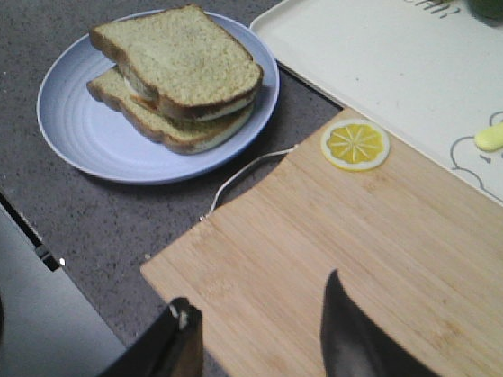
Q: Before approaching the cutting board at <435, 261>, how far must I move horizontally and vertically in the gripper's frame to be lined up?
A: right 13.3 cm and down 8.3 cm
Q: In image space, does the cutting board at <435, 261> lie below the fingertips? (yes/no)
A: no
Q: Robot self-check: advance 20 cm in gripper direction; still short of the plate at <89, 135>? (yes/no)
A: yes
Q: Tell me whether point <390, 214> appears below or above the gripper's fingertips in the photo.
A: above
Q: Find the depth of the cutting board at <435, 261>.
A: about 32.9 cm
